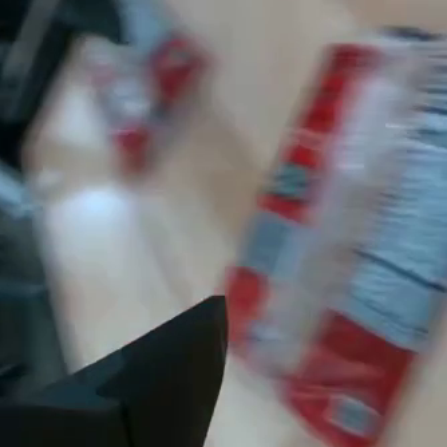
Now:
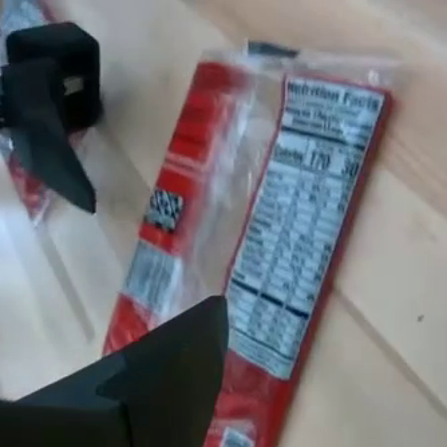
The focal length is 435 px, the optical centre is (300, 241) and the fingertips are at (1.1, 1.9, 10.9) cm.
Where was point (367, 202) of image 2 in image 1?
out of view
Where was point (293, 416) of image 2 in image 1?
[413, 387]
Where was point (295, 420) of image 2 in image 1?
[414, 391]
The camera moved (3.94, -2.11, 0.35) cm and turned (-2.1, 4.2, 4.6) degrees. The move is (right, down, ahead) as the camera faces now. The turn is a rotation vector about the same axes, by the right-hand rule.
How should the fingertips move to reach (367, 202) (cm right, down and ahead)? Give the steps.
Same point in image 1: out of view, so can't triangulate
Depth by eye ≈ 16.6 cm
Right of the camera = (x - centre x) × depth / focal length = (367 - 300) × 16.6 / 435 = 2.6 cm
Down from the camera = (y - centre y) × depth / focal length = (202 - 241) × 16.6 / 435 = -1.5 cm
From the fingertips = (right, down, depth) - fingertips = (2.6, -1.5, 16.6) - (1.1, 1.9, 10.9) = (1.5, -3.4, 5.7) cm
Between the fingers? no
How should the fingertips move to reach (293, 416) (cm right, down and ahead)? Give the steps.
Same point in image 1: (413, 387)
Lens distortion: small
Without the rotation = (413, 387) rotated by (2.1, -4.2, -4.6) degrees = (389, 359)
Disparity in x = 389 - 293 = 96 px
Pixels from centre = 389 - 300 = 89 px
Depth = (focal length × move right - pixels from centre × move ahead) / disparity = (435 × 3.94 - 89 × 0.35) / 96 = (1713.9 - 31.15) / 96 = 1682.75 / 96 = 17.5 cm
Right of the camera = (x - centre x) × depth / focal length = (293 - 300) × 17.5 / 435 = -0.3 cm
Down from the camera = (y - centre y) × depth / focal length = (416 - 241) × 17.5 / 435 = 7.0 cm
From the fingertips = (right, down, depth) - fingertips = (-0.3, 7.0, 17.5) - (1.1, 1.9, 10.9) = (-1.4, 5.1, 6.6) cm
Between the fingers? no
